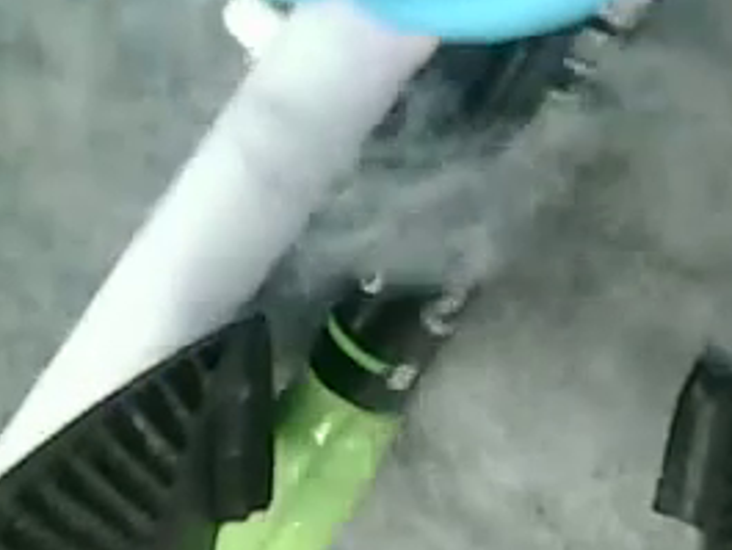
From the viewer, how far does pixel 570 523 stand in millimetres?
132

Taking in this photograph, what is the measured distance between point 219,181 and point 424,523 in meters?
0.044

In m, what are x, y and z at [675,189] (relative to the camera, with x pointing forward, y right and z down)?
(0.116, 0.029, -0.008)

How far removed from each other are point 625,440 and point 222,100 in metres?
0.053

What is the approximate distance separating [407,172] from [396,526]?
1.60 inches

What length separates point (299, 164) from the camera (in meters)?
0.111

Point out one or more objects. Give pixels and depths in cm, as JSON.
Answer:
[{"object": "white pen", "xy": [274, 156], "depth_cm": 11.1}, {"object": "green-and-black pen", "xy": [302, 515], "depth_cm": 12.9}]

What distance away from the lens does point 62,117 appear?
0.388 feet

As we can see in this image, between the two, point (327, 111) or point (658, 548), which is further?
point (658, 548)

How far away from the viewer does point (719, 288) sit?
11.9 centimetres

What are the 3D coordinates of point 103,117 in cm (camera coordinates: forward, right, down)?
(11.8, -2.5, -1.5)

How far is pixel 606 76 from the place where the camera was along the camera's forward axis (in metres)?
0.112

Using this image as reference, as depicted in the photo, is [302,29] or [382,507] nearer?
[302,29]

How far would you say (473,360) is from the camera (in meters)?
0.125

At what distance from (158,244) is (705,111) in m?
0.052

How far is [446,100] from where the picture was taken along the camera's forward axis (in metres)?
0.111

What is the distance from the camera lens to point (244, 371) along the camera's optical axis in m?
0.116
